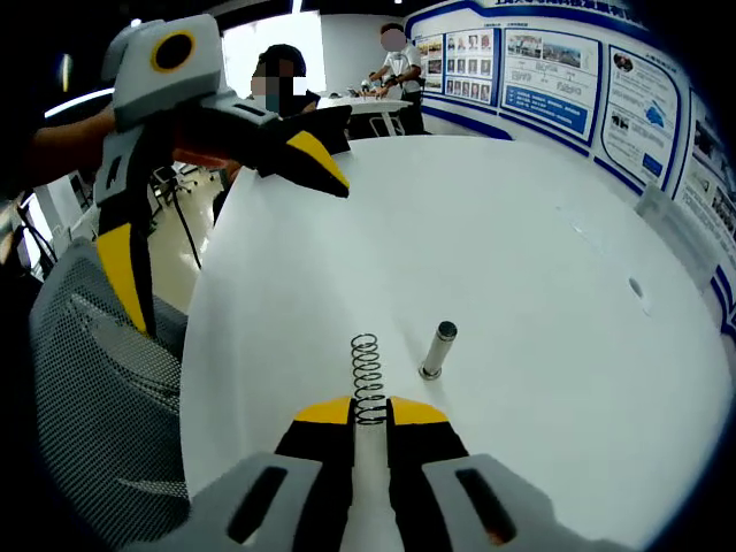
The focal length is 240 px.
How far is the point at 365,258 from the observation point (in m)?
0.26

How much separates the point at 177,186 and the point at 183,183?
0.14m

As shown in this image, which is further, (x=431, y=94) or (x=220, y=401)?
(x=431, y=94)

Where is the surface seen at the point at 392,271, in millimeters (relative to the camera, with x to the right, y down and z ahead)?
(20, -13, 243)

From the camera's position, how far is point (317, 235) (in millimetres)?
291

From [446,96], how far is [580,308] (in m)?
3.87

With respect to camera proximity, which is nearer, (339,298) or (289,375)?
(289,375)

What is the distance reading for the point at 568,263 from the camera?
246mm

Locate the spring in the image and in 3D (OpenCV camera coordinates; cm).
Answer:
(369, 374), at (-0.2, 6.6, 17.1)

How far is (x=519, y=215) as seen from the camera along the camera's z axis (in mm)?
321

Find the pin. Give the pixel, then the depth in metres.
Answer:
[438, 349], 0.136 metres

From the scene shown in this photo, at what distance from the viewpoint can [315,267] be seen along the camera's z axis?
0.25 m

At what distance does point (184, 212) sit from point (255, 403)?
312.7cm

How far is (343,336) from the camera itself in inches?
7.65

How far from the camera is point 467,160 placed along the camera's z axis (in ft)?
1.60

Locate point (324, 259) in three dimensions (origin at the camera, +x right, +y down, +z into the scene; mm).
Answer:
(-52, -27, 259)

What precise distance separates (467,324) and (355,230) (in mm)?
174

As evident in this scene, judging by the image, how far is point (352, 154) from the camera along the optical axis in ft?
1.68

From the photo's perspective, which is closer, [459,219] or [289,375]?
[289,375]
